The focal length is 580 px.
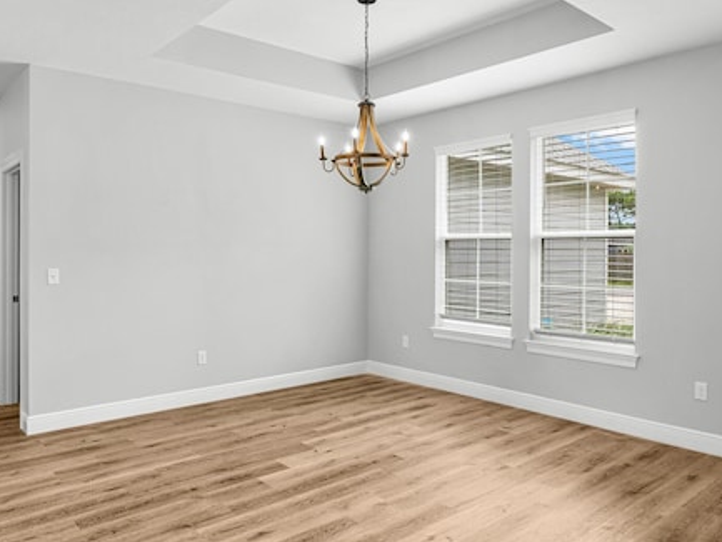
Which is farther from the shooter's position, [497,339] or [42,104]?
[497,339]

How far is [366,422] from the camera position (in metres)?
4.75

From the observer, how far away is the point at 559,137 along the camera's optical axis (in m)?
4.82

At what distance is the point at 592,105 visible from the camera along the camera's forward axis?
4.52 m

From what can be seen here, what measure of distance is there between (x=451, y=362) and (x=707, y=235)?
258 centimetres

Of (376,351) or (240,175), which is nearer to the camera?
(240,175)

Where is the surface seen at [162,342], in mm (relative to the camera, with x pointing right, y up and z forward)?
(-1718, -616, 5115)

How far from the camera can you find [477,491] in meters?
3.39

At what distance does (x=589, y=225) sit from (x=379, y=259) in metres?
2.45

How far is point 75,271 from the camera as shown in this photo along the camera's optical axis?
15.3 feet

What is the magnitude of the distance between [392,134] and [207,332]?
281 centimetres

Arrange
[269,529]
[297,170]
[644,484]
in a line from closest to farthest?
[269,529] < [644,484] < [297,170]

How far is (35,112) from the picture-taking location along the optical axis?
442 centimetres

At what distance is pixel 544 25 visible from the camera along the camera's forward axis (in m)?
3.99

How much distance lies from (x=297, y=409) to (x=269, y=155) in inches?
96.5

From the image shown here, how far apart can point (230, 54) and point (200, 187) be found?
1.26 meters

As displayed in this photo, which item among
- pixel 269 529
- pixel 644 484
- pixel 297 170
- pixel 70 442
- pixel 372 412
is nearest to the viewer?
pixel 269 529

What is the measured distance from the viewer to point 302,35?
15.2 ft

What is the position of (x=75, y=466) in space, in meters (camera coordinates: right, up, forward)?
(-1.81, -1.24, 3.80)

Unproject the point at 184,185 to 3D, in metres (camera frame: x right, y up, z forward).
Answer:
(-1.58, 0.76, 5.21)

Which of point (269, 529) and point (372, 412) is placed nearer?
point (269, 529)

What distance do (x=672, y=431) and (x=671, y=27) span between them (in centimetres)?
270

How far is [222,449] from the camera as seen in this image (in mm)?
4116
